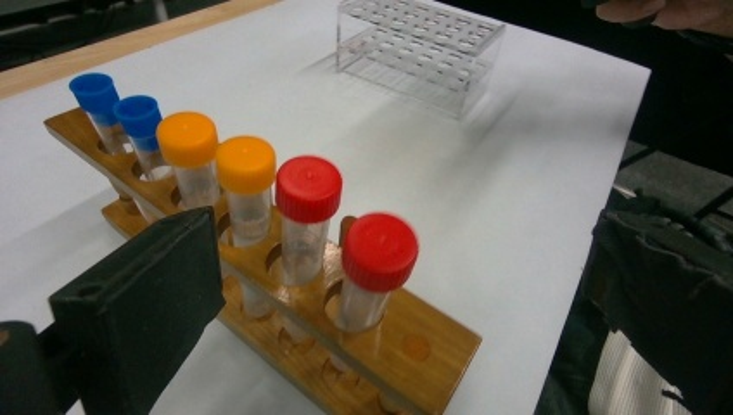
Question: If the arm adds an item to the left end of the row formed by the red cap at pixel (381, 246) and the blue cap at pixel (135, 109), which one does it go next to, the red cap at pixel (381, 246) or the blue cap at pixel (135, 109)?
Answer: the blue cap

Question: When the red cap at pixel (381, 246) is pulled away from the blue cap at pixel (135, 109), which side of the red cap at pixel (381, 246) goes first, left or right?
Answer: right

